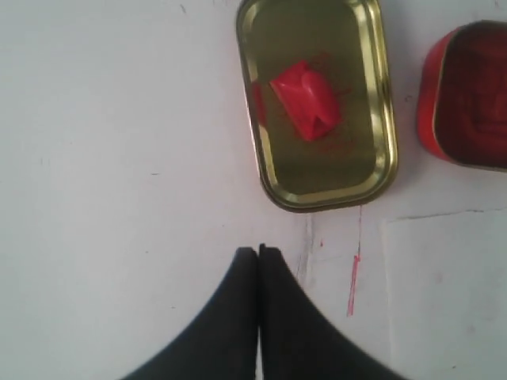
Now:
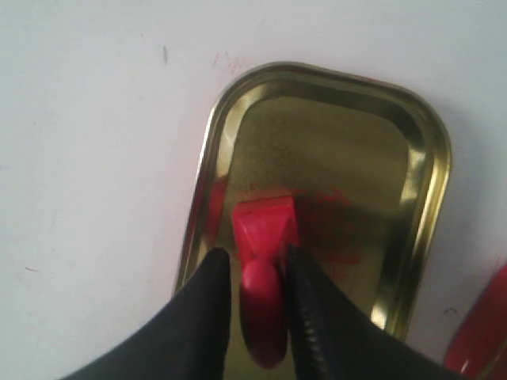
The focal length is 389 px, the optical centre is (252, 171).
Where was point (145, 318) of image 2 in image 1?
on the gripper
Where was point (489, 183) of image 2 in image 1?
[409, 12]
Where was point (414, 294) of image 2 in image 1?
[390, 95]
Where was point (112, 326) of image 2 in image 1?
[218, 191]
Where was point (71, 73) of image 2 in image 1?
[134, 40]
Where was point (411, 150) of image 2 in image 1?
[356, 9]
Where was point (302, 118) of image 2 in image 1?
[284, 14]
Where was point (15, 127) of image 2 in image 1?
[112, 87]
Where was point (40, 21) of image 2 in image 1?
[103, 15]
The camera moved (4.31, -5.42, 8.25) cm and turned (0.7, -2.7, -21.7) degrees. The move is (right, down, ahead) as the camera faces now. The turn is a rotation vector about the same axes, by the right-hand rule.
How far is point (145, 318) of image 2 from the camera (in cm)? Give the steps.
Match in image 1: it moves with the camera, so can't triangulate
Depth ≈ 7.8 cm
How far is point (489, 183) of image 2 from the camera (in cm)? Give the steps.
Match in image 1: (409, 12)
Lens distortion: small
Without the rotation = (409, 12) rotated by (-0.7, 2.7, 21.7) degrees = (478, 88)
Parallax in y = 88 - 183 = -95 px
Pixels from centre = 88 - 171 = -83 px
Depth = (focal length · move down - pixels from centre · move ahead) / parallax = (389 · (-5.42) - (-83) · 8.25) / (-95) = (-2108.38 - (-684.75)) / (-95) = -1423.63 / (-95) = 15.0 cm
